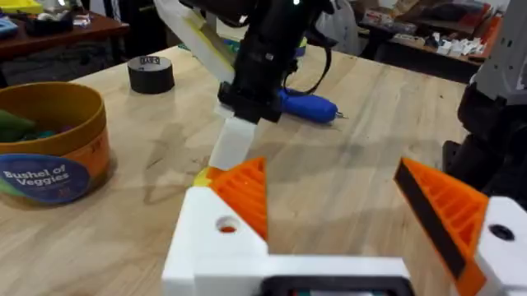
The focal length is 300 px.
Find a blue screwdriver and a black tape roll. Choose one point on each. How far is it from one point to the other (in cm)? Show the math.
Blue screwdriver: at (305, 104), depth ≈ 55.9 cm
Black tape roll: at (151, 74), depth ≈ 57.5 cm
Difference across the image ≈ 29.8 cm
Depth difference = 57.5 - 55.9 = 1.6 cm
Total distance = √(difference across the image² + depth difference²) = √(29.8² + 1.6²) = 29.8 cm
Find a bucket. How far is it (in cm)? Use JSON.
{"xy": [57, 164], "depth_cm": 31.3}
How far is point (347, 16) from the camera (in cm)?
156.5
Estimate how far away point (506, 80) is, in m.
0.329
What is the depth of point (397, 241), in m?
0.362
